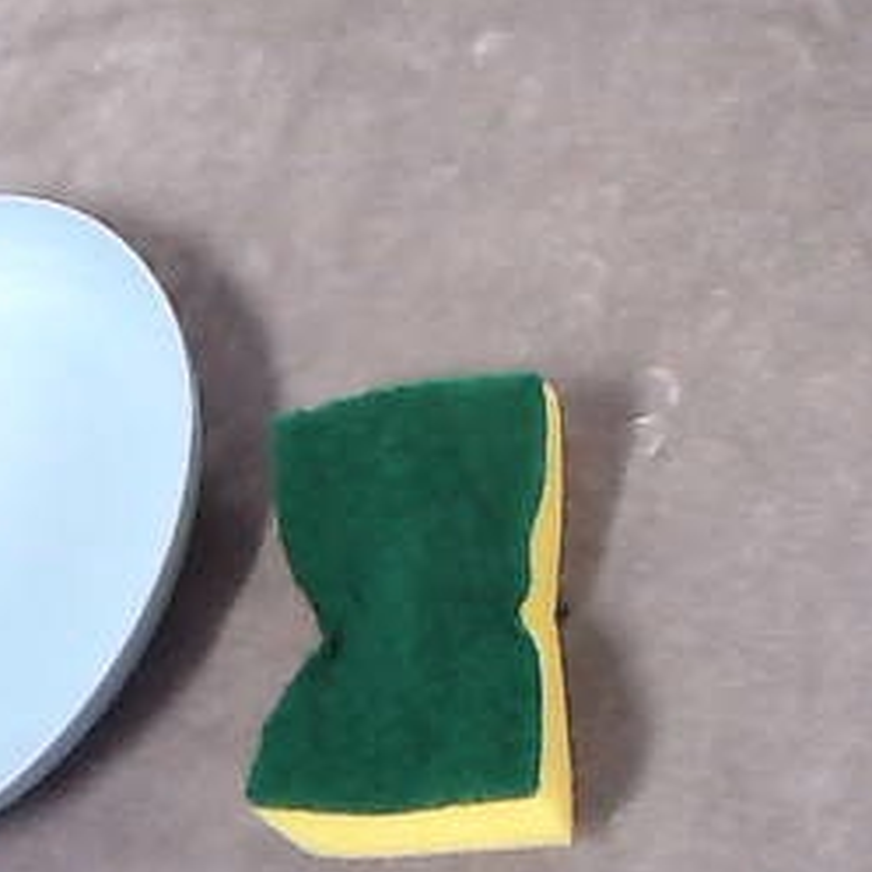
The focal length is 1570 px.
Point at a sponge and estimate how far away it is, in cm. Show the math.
Pixel: (418, 733)
Endpoints: (397, 386), (411, 851)
Apparent size = sqrt((411 - 397)^2 + (851 - 386)^2) = 465 px
Physical size: about 10.3 cm
Distance from the camera = focal length * physical size / apparent size = 1570 * 10.3 / 465 = 34.8 cm
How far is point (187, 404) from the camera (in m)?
0.388
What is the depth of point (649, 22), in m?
0.403
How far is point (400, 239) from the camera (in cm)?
41.4
